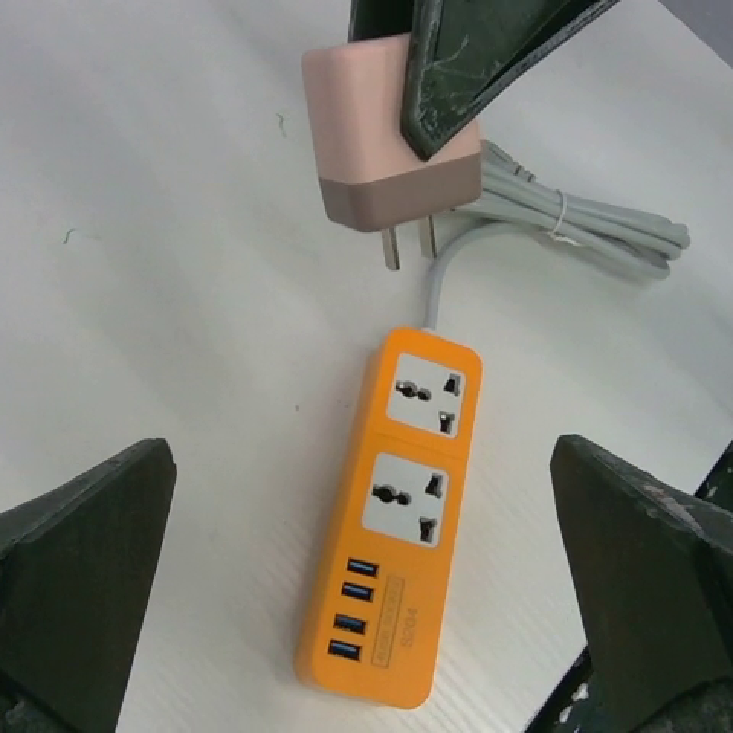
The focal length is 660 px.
Which is farther from the tips of the gripper's fingers, the pale pink USB plug or the orange socket strip? Format: JSON

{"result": "orange socket strip"}

Seen in this image, does the free white outlet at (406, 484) lie left or right of the gripper? Format: JSON

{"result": "right"}

Compared to the orange socket strip, which way vertically is the free white outlet in the image, down or up? Format: JSON

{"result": "up"}

Along the camera's depth axis, is the free white outlet closer or farther than the pale pink USB plug? Format: JSON

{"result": "farther"}

